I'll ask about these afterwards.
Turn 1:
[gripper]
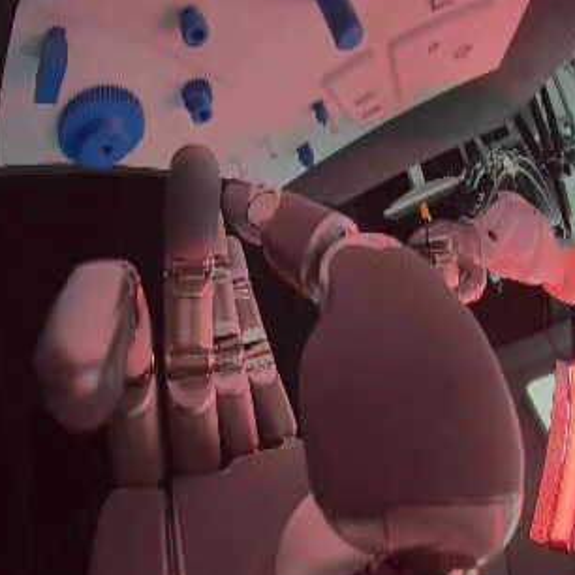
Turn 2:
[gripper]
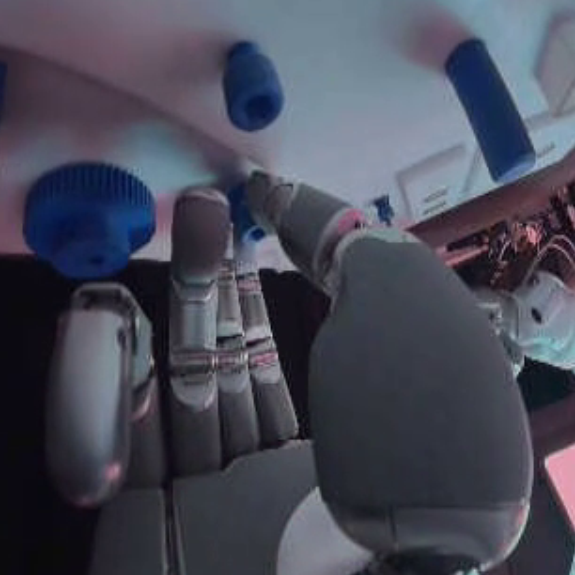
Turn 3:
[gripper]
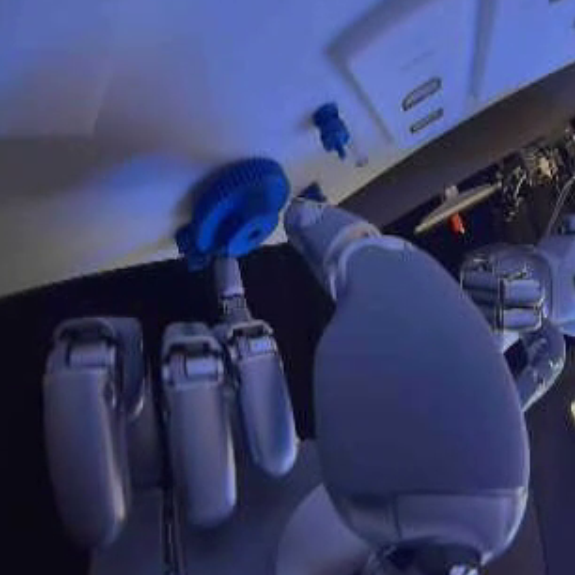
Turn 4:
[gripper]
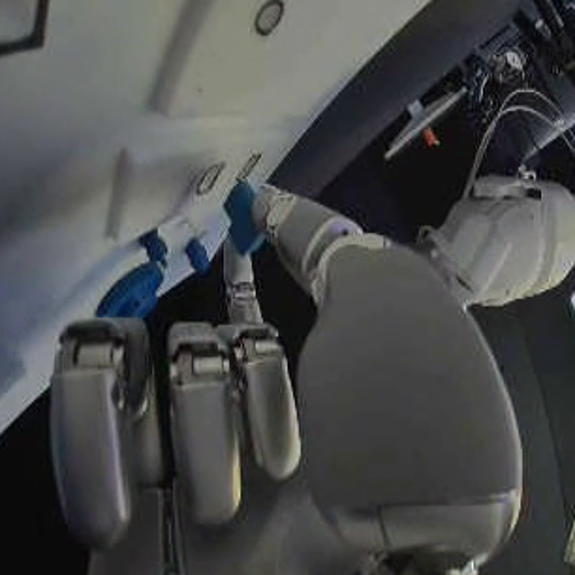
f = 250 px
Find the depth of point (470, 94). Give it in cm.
About 99.8 centimeters

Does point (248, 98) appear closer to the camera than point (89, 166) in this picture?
No

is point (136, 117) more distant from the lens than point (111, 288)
No

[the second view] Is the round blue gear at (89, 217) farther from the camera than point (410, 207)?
No

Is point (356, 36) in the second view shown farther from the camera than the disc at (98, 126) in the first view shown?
No

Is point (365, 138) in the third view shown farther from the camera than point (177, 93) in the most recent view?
Yes

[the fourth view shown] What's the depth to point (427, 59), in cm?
About 24.2 centimeters

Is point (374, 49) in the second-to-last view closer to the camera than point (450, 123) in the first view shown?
Yes

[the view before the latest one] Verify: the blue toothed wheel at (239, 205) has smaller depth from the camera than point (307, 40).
No

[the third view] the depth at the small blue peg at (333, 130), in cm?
About 10.9 centimeters

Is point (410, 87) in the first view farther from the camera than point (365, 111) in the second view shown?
Yes

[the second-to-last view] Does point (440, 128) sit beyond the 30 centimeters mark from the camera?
No

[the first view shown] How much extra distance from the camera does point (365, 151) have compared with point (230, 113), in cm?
About 21.7 centimeters

